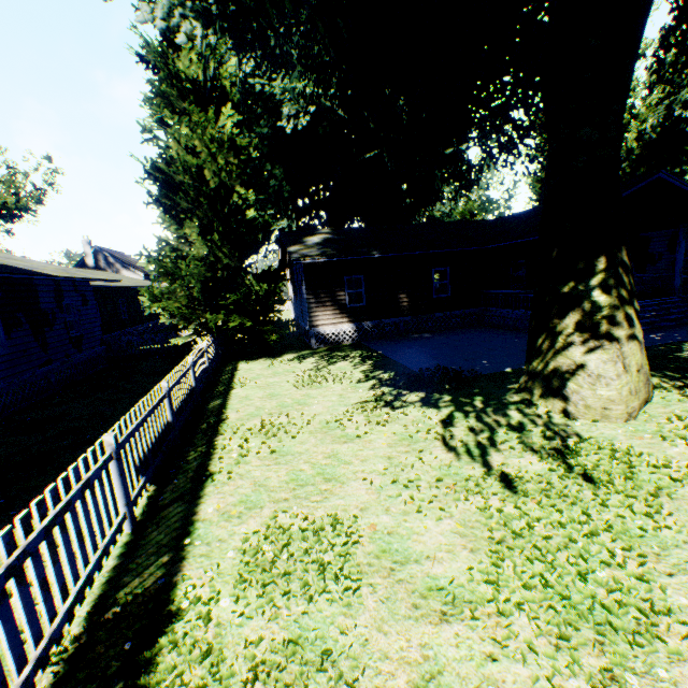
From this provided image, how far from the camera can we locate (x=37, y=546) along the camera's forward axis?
10.4 ft

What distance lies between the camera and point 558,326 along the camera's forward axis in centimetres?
791

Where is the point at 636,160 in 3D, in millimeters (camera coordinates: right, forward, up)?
(29299, 34406, 18332)

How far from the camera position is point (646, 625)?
3.06 m

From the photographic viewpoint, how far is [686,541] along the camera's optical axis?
397 cm

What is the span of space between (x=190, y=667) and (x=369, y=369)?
33.5ft

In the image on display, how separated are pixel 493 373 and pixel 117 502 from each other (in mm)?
10088

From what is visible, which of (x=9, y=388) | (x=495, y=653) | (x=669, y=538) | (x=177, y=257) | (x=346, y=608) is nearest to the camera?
(x=495, y=653)

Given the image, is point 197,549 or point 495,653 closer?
point 495,653

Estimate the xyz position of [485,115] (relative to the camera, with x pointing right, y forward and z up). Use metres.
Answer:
(5.43, 13.21, 8.77)

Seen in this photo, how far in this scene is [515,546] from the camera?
161 inches

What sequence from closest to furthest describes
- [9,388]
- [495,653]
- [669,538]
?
[495,653] < [669,538] < [9,388]

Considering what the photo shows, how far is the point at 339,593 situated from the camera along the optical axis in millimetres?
3715

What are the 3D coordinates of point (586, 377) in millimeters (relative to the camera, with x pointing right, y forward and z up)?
(5084, 7215, -710)

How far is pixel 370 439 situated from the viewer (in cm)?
724

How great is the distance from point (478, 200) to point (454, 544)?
8270 cm

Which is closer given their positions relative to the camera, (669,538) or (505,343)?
(669,538)

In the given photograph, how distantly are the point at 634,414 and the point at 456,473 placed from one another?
170 inches

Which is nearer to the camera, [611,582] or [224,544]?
[611,582]

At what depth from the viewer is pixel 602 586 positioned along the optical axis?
3510 millimetres

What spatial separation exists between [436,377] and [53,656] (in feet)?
31.8

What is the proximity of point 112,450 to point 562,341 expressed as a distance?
8848 mm

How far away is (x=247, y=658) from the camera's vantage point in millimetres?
3137
